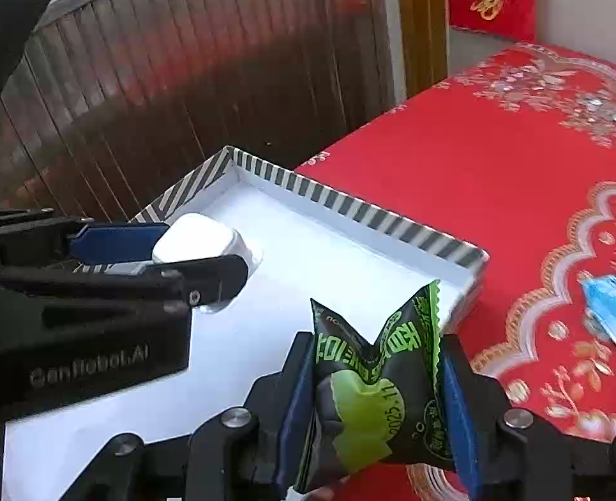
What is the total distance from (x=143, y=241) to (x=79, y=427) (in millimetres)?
137

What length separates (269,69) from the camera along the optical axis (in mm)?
496

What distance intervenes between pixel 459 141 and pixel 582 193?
0.116 meters

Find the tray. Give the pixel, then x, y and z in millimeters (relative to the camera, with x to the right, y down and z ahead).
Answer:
(413, 238), at (58, -7, 211)

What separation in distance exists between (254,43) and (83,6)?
0.762 ft

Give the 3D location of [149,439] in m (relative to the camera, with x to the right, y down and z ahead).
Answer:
(-0.093, 0.105, 0.192)

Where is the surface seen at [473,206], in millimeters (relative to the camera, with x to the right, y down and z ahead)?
(116, -31, 257)

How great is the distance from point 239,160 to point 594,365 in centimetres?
28.4

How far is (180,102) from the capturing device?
17.46 inches

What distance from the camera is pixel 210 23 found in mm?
410

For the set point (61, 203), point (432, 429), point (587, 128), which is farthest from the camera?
point (61, 203)

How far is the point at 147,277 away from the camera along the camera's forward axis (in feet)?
0.380

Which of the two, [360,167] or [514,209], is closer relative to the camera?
[514,209]

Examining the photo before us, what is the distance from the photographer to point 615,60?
38.0 centimetres

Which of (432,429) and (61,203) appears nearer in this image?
(432,429)

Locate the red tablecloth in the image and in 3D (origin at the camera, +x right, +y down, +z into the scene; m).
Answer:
[509, 167], at (0.157, -0.066, 0.277)

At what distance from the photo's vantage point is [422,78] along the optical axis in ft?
2.085

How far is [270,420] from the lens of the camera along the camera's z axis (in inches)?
3.11

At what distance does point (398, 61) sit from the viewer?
0.601 meters
